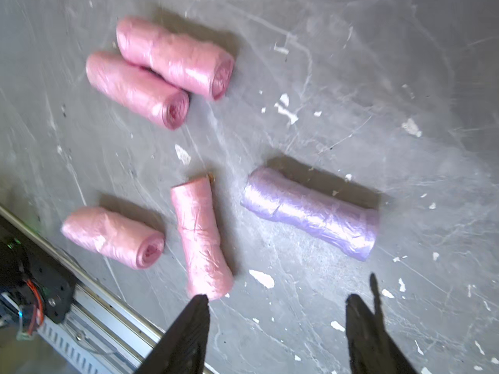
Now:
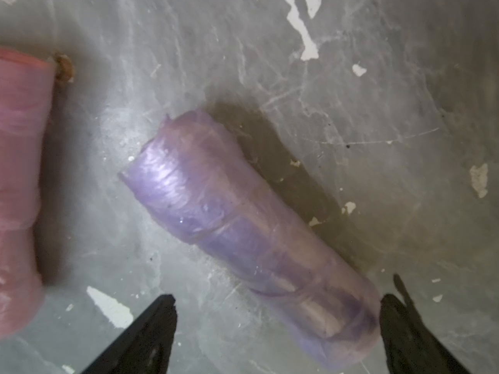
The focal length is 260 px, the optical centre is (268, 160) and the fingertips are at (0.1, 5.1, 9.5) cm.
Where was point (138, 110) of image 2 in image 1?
[240, 179]
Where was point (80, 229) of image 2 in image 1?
[237, 242]
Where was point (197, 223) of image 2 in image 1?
[271, 209]
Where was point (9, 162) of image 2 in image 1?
[206, 217]
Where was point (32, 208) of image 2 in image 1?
[217, 235]
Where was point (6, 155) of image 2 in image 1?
[205, 215]
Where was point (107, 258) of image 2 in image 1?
[252, 252]
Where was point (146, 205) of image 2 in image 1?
[252, 211]
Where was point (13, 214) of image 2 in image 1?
[213, 237]
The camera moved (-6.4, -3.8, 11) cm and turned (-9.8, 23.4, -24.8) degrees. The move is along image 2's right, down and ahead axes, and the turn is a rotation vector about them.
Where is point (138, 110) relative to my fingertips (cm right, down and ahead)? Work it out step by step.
Same point in image 1: (240, 179)
Lens distortion: small, but non-square pixels can throw off triangulation
Depth ≈ 11.2 cm
Right of the camera ≈ -5.6 cm
Down from the camera ≈ -2.0 cm
Offset = (right, down, depth) − fingertips = (-5.6, -2.0, 11.2) − (0.1, 5.1, 9.5) = (-5.7, -7.1, 1.7) cm
Between the fingers? no
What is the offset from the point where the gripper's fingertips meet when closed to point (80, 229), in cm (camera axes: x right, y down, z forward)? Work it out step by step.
Same point in image 1: (237, 242)
Lens distortion: small, but non-square pixels can throw off triangulation
Depth ≈ 12.3 cm
Right of the camera ≈ -9.0 cm
Down from the camera ≈ 3.1 cm
Offset = (right, down, depth) − fingertips = (-9.0, 3.1, 12.3) − (0.1, 5.1, 9.5) = (-9.1, -2.0, 2.8) cm
Between the fingers? no
